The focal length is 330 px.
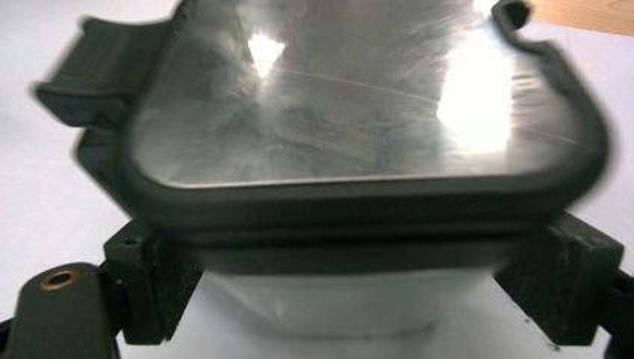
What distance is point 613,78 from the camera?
17.0cm

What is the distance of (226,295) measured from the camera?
0.12m

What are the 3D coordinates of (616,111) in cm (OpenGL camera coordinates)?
(14.6, 3.3, -15.7)

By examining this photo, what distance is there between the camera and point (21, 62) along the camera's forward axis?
223 millimetres

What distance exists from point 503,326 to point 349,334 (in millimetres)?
56

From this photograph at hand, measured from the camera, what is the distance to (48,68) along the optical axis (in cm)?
21.7

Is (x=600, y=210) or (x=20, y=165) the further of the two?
(x=20, y=165)

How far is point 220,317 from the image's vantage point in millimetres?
118

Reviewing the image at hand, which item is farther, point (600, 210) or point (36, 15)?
point (36, 15)

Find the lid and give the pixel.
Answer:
[359,112]

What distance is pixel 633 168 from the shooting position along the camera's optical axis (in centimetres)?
13.9

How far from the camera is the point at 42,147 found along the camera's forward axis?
0.575 feet

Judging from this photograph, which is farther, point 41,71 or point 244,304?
point 41,71

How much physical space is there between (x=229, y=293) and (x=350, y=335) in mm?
52

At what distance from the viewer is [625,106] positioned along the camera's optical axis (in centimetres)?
15.8

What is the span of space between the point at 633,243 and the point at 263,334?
0.14m

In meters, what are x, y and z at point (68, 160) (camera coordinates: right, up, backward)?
(-0.130, 0.010, -0.168)

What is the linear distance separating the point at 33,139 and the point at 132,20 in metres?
0.12
